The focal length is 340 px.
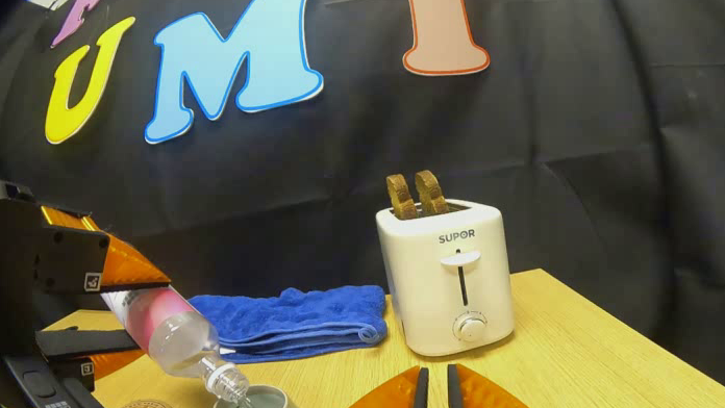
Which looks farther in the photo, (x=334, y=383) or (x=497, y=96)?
(x=497, y=96)

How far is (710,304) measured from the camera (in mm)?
262

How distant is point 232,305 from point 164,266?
18.9cm

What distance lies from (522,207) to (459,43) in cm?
35.7

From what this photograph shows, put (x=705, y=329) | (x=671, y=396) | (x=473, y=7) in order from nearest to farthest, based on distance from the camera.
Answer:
(x=671, y=396) → (x=705, y=329) → (x=473, y=7)

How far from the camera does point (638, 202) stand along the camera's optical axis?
1.313ft

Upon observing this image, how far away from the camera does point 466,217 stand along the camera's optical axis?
0.303 metres

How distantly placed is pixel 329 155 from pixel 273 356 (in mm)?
343

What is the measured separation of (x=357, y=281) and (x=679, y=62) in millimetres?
681

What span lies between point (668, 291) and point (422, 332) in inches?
17.14

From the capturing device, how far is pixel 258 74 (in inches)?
20.29

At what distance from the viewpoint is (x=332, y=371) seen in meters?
0.320

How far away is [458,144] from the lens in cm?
52.8

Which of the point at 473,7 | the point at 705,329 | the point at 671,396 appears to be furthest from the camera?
the point at 473,7

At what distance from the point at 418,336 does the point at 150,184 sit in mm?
543

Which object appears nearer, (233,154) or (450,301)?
(450,301)

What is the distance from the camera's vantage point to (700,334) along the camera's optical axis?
0.270 meters

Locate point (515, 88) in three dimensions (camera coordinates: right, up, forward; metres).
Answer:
(0.260, 0.241, 0.519)

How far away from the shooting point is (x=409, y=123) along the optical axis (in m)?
0.526

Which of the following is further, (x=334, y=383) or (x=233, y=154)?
(x=233, y=154)

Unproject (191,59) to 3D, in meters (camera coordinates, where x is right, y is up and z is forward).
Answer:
(-0.342, 0.309, 0.520)

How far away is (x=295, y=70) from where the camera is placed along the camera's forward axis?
514 mm

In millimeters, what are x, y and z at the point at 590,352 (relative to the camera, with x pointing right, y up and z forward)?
(210, -161, 232)
